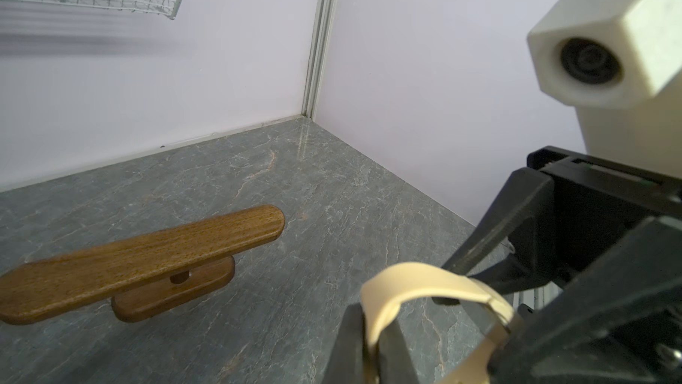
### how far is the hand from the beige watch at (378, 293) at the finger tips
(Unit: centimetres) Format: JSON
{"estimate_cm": 2.0}

